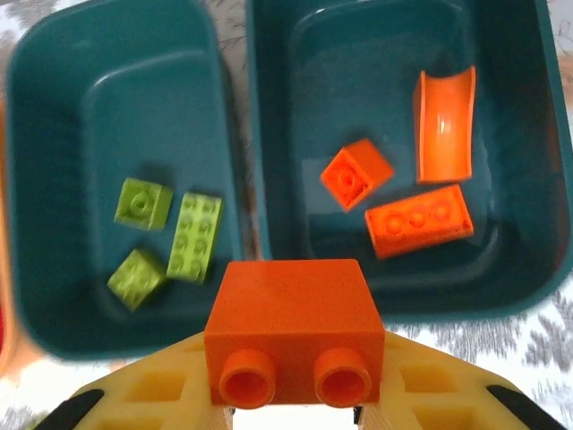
The green lego at (x=144, y=203) is roughly 37 millimeters across.
From the image, the width of the small orange plastic brick at (x=431, y=219) is estimated at 34 millimeters.
At full length, the small orange plastic brick at (x=431, y=219) measures close to 64 millimeters.
The orange lego at (x=295, y=329) and the green lego at (x=144, y=203) are 241 millimeters apart.
To fit around the orange lego at (x=295, y=329), the fingers should spread 30 millimeters.
Of the small orange plastic brick at (x=431, y=219) and the orange lego at (x=295, y=329), the camera is farther from the small orange plastic brick.
